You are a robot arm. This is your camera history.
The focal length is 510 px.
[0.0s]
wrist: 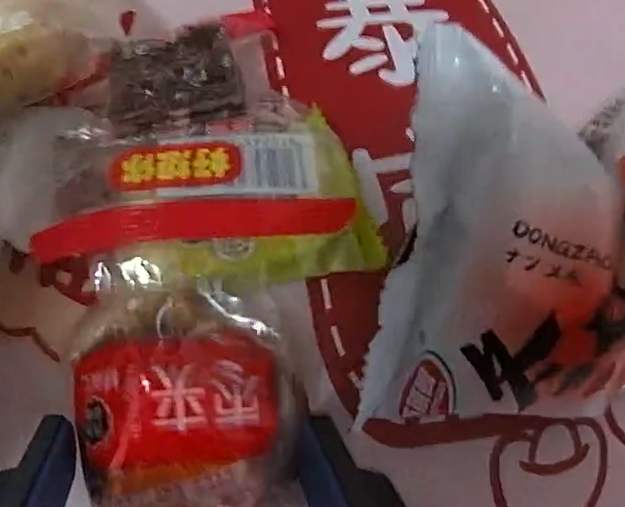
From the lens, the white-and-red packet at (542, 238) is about 92 mm away.
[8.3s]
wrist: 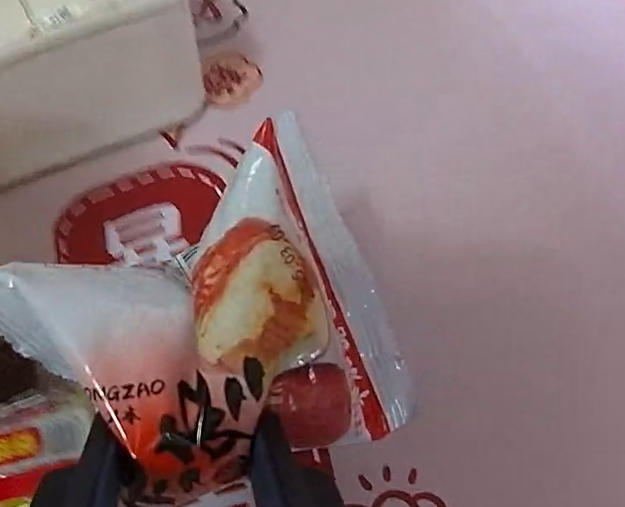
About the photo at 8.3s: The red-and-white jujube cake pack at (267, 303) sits 111 mm from the camera.
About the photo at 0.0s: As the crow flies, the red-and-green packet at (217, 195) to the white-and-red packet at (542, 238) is 71 mm.
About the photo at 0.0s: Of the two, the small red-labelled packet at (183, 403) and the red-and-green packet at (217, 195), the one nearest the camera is the small red-labelled packet.
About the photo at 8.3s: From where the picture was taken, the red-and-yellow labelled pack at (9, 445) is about 145 mm away.
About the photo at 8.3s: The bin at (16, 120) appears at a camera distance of 221 mm.
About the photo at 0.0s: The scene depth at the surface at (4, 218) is 123 mm.
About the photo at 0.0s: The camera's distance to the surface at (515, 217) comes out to 93 mm.
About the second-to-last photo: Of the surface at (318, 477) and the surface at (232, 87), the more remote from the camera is the surface at (232, 87).
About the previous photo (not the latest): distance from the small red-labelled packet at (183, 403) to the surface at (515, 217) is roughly 74 mm
